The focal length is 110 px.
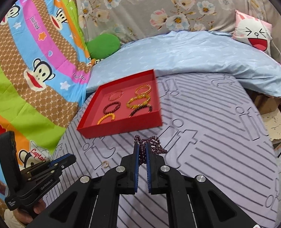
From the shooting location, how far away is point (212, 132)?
0.21 meters

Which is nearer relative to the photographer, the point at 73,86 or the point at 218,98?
the point at 218,98

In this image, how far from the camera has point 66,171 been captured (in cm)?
26.1

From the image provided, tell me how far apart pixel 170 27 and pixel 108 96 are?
95.0 cm

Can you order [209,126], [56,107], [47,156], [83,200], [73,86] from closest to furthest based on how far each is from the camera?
[83,200]
[209,126]
[47,156]
[56,107]
[73,86]

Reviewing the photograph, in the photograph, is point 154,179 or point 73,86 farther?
point 73,86

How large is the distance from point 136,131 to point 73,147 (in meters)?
0.22

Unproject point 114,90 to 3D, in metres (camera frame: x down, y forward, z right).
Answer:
(-0.103, 0.474, -0.111)

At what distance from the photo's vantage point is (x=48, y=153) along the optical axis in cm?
35.1

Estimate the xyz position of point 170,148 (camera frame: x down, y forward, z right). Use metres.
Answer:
(0.071, 0.224, 0.061)

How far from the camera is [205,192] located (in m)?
0.04

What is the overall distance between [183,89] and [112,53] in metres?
0.90

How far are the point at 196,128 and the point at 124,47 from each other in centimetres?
106.4

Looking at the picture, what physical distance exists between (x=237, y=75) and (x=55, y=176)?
23.69 inches

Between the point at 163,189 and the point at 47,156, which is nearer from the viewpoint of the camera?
the point at 163,189

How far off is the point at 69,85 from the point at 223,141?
2.306 feet

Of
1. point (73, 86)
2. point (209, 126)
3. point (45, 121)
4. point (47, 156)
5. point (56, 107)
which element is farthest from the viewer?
point (73, 86)

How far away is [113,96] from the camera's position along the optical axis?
0.45 meters

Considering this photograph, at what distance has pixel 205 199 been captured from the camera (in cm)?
4.1

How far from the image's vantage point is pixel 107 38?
36.94 inches

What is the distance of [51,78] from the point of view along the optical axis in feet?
1.53

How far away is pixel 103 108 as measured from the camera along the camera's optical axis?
41.6 cm

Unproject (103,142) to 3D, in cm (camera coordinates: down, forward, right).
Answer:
(7.7, 29.5, -10.0)
